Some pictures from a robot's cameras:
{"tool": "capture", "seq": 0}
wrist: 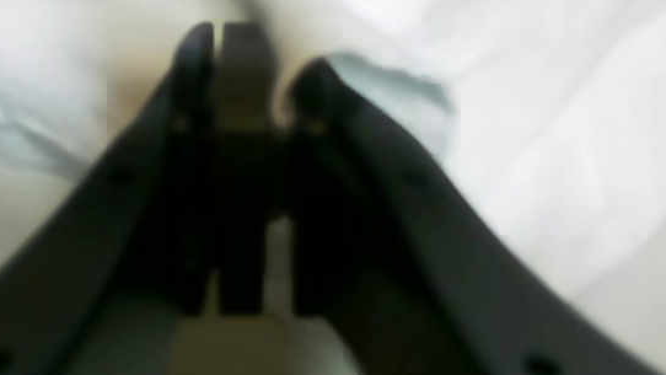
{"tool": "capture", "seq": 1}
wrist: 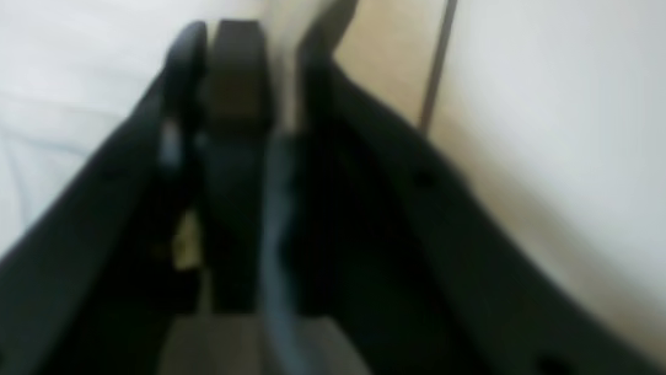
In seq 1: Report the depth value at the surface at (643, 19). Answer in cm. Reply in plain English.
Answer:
The image puts the surface at (643, 19) at a depth of 12.8 centimeters.
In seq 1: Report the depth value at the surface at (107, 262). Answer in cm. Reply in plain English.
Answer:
Looking through the camera, the surface at (107, 262) is about 6.8 centimeters away.
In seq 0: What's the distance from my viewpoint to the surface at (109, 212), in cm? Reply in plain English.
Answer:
The surface at (109, 212) sits 7.8 centimeters from the camera.
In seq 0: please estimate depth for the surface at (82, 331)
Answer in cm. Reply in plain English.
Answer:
Relative to the camera, the surface at (82, 331) sits at a depth of 6.2 centimeters.
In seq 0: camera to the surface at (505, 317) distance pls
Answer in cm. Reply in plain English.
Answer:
The z-distance from the camera to the surface at (505, 317) is 6.7 centimeters.
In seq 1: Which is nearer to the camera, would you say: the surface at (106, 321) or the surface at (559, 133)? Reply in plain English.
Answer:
Between the surface at (106, 321) and the surface at (559, 133), the one more in the foreground is the surface at (106, 321).
